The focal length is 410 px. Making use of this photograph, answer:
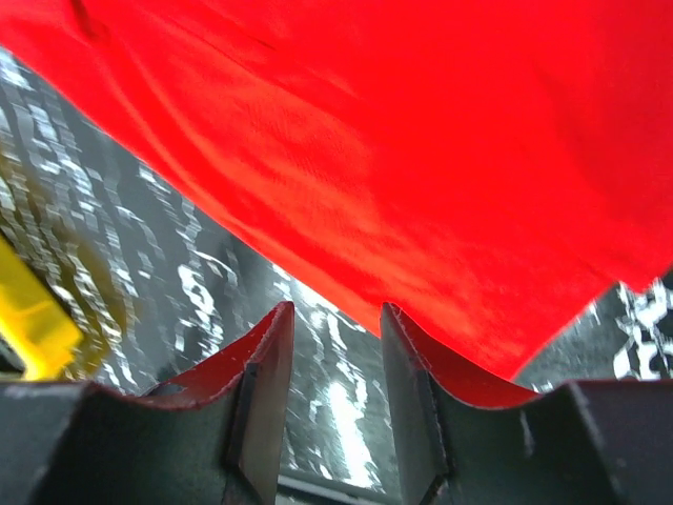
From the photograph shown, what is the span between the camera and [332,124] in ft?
0.753

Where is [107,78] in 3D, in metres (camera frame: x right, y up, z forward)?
(-0.165, 0.127, 0.289)

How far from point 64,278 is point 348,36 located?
40.5 centimetres

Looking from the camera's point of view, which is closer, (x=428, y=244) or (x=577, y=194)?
(x=577, y=194)

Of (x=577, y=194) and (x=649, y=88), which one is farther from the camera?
(x=577, y=194)

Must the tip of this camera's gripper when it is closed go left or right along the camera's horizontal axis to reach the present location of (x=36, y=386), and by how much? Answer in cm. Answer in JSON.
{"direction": "left", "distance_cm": 2.4}

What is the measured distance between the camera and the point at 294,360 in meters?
0.322

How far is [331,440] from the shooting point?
339mm

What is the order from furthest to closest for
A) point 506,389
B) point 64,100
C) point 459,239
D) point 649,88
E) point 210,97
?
point 64,100 → point 210,97 → point 459,239 → point 649,88 → point 506,389

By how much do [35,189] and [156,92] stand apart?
8.80 inches

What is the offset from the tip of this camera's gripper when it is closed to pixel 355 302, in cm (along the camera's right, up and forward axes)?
(1.2, -1.0, 12.1)

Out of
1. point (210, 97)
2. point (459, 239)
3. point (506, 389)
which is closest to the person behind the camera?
point (506, 389)

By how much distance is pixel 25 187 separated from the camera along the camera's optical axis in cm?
41.0

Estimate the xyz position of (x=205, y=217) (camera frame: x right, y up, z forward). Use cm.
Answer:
(-10.2, 3.0, 30.9)

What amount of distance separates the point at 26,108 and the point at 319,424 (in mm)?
375

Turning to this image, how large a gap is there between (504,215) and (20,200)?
0.469m

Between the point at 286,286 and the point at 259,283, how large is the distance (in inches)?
0.99

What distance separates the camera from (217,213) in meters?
0.293

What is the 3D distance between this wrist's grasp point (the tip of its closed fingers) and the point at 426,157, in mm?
107

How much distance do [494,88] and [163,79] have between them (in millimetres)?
207

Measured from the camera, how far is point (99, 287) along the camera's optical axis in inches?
16.35

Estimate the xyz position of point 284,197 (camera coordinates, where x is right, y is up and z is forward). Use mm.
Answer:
(-36, 38, 262)

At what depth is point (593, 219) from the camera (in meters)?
0.189

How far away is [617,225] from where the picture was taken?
0.609 ft

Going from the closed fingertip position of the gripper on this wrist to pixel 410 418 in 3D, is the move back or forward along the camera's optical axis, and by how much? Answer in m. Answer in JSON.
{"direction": "back", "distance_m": 0.062}

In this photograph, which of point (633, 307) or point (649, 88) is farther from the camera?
point (633, 307)

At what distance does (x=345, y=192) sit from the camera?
0.242 metres
